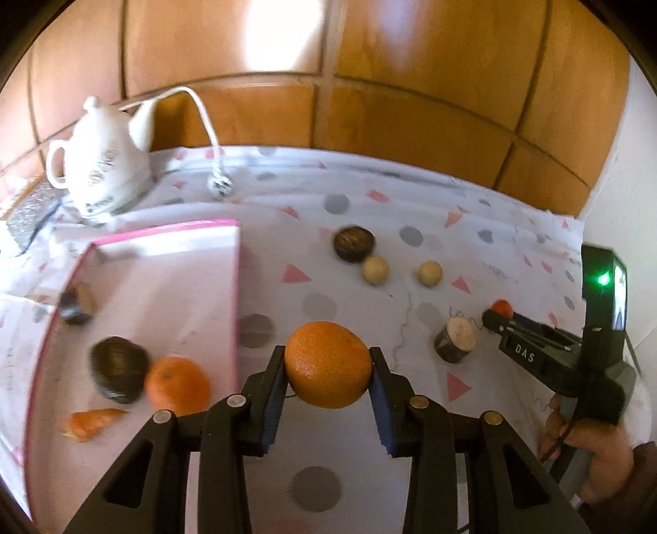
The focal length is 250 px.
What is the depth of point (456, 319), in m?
0.188
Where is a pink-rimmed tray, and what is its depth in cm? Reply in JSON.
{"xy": [163, 286], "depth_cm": 19.2}
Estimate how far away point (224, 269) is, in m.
0.213
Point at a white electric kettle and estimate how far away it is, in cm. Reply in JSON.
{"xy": [122, 175], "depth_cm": 24.2}
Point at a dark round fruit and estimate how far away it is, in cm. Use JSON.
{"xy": [354, 243], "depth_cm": 23.9}
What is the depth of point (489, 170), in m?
0.397
